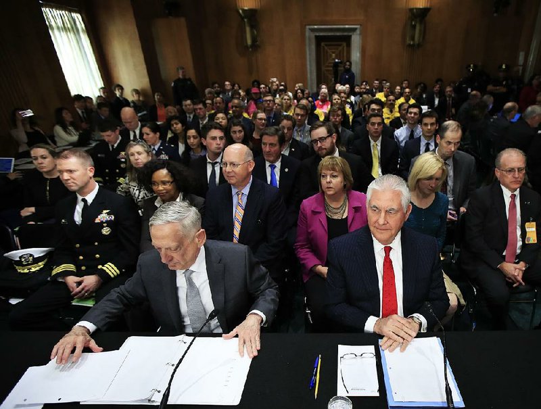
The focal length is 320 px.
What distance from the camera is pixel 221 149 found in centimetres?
393

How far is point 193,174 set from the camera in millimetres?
3078

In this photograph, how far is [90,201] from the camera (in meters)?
2.67

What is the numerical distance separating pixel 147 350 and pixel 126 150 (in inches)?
104

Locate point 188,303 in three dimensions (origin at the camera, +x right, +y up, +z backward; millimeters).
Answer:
(-458, -554, -1774)

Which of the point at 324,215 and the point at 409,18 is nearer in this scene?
the point at 324,215

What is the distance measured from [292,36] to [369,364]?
12.6 meters

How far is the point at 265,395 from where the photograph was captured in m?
1.23

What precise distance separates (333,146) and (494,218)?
1.78m

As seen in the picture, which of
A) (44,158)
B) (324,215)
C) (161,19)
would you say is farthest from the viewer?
(161,19)

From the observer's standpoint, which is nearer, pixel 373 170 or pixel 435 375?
pixel 435 375

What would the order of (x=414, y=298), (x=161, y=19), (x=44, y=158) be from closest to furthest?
(x=414, y=298) → (x=44, y=158) → (x=161, y=19)

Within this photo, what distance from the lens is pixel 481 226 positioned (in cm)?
262

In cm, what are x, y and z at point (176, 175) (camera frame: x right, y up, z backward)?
(-85, 26, -287)

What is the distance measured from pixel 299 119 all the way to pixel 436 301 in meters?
4.36

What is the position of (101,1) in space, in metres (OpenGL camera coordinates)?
(-4.90, 5.92, -9.25)

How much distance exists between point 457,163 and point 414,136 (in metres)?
2.20

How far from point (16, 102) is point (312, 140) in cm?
663

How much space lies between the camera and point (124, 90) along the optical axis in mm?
10273

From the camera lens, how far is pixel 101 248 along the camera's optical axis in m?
2.71

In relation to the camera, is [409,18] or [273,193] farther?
[409,18]

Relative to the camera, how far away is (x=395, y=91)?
30.5 feet

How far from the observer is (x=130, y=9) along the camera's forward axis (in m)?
9.24
